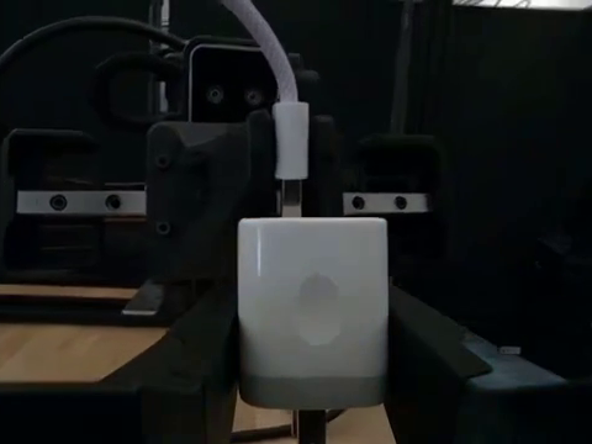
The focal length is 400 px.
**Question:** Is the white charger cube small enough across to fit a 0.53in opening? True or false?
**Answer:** False.

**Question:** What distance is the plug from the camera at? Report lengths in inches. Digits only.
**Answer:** 3.9

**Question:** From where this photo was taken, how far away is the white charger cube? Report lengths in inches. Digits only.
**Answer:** 3.3

